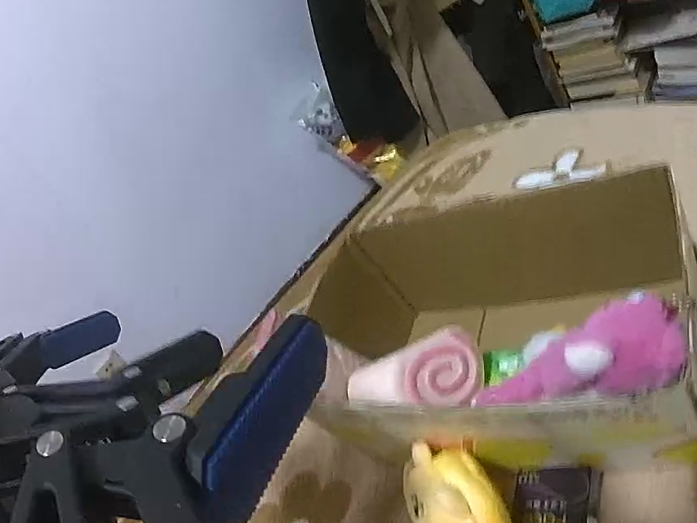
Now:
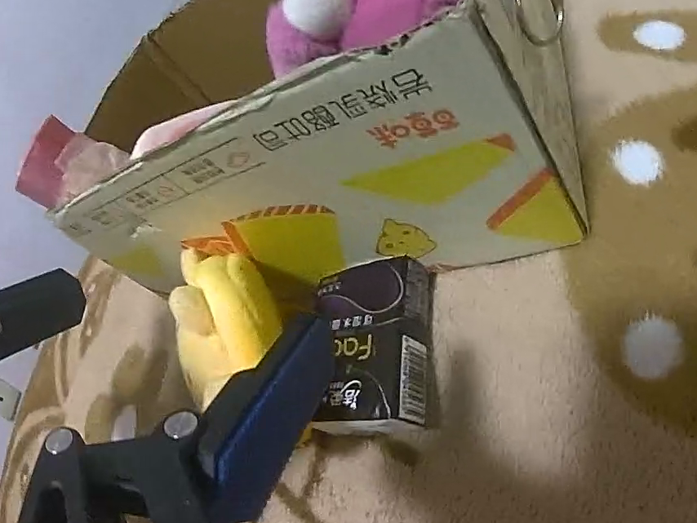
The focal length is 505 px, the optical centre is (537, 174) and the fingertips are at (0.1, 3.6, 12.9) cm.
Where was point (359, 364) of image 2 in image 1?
out of view
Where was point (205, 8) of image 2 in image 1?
[413, 233]
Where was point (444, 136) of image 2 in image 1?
[647, 425]
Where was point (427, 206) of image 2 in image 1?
[617, 448]
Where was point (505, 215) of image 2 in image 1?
[664, 452]
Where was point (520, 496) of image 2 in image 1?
out of view
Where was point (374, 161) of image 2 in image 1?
[597, 431]
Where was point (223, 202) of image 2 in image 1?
[474, 430]
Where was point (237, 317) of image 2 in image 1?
[490, 512]
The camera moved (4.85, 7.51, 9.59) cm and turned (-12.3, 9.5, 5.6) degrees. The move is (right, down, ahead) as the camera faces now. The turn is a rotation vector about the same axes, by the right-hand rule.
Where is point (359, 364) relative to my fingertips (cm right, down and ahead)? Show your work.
Same point in image 1: out of view, so can't triangulate
Depth ≈ 16.1 cm
Right of the camera ≈ -6.3 cm
Down from the camera ≈ 6.7 cm
From the fingertips = (right, down, depth) − fingertips = (-6.3, 6.7, 16.1) − (0.1, 3.6, 12.9) = (-6.4, 3.1, 3.2) cm
Between the fingers? no
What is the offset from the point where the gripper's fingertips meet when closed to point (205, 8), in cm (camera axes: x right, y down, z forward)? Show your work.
Same point in image 1: (413, 233)
Lens distortion: too large to triangulate
Depth ≈ 23.8 cm
Right of the camera ≈ -19.6 cm
Down from the camera ≈ -9.8 cm
From the fingertips = (right, down, depth) − fingertips = (-19.6, -9.8, 23.8) − (0.1, 3.6, 12.9) = (-19.7, -13.4, 10.9) cm
Between the fingers? no
